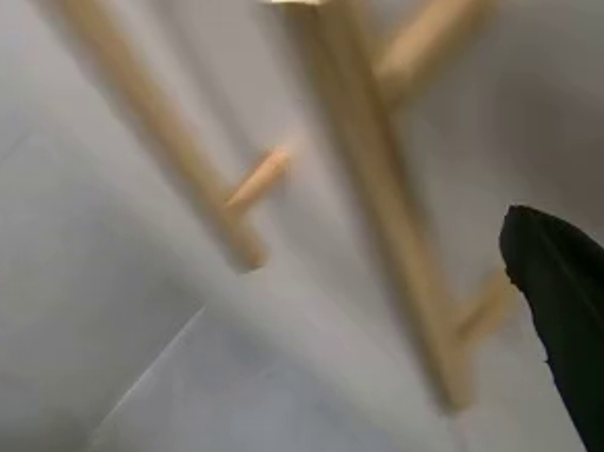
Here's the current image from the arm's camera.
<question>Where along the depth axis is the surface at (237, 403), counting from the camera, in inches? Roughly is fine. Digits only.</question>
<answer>32</answer>
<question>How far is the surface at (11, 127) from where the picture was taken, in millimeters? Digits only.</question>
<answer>563</answer>
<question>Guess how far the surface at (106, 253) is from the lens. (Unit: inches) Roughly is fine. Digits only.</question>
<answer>28</answer>
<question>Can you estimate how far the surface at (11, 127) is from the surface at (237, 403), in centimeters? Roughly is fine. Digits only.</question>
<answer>42</answer>
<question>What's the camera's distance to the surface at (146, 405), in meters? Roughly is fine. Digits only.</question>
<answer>0.84</answer>
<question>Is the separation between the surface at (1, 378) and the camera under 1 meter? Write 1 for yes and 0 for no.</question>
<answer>1</answer>
